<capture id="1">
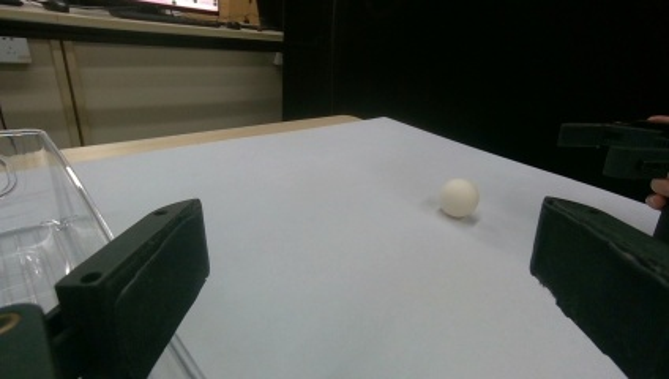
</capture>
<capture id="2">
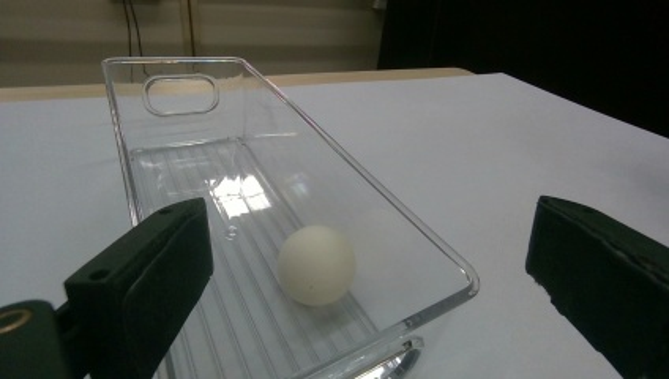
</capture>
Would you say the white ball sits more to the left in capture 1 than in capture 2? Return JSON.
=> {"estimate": "no"}
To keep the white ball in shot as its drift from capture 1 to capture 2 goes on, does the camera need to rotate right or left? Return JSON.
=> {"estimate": "left"}
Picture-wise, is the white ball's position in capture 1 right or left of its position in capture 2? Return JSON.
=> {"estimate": "right"}
